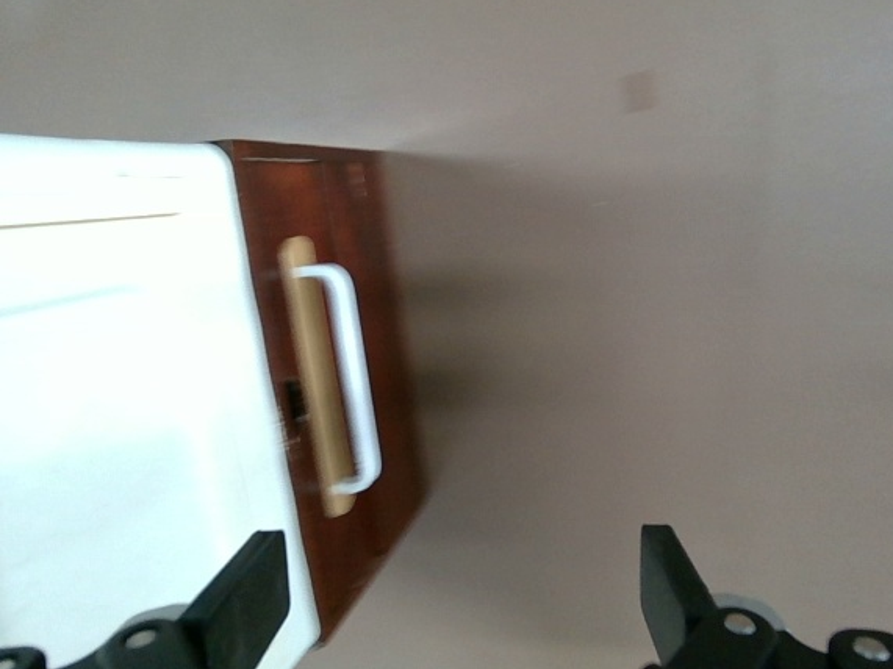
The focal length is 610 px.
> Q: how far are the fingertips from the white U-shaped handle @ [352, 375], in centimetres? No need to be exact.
Roughly 29cm
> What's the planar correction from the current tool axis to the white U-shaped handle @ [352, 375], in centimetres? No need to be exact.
Left by 10cm, down by 4cm
